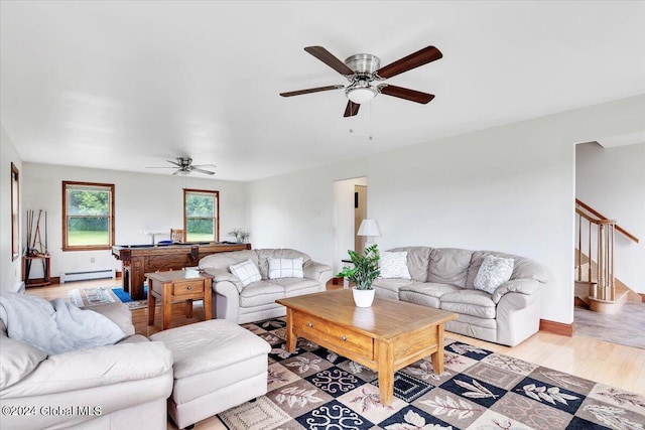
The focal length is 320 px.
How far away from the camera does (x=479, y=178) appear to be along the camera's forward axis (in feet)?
14.3

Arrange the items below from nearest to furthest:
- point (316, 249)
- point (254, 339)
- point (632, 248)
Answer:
point (254, 339)
point (632, 248)
point (316, 249)

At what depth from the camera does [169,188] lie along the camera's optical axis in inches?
330

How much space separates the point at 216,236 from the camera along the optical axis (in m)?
9.33

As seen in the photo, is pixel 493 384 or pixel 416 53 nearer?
pixel 416 53

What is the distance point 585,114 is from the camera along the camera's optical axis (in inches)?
137

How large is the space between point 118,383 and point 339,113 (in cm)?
314

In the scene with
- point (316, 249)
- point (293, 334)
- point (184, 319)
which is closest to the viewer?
point (293, 334)

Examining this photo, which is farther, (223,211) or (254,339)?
(223,211)

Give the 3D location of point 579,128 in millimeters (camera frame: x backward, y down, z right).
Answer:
(-3523, -941, 2796)

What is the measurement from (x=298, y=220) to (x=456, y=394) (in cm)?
551

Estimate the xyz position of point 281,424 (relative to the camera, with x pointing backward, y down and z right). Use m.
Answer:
(-2.00, 1.29, -0.25)

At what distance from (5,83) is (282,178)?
557cm

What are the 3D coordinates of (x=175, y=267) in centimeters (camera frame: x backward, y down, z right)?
(-566, 91, -256)

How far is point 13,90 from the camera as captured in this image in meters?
2.99

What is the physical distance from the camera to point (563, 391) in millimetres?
2418

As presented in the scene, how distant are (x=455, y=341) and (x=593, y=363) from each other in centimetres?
115

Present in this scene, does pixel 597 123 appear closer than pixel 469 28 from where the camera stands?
No

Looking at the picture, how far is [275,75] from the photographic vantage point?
2715 millimetres

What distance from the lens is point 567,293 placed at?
359 cm

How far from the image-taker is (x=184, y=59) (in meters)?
2.45

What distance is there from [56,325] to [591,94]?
469cm

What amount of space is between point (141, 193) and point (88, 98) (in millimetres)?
5256
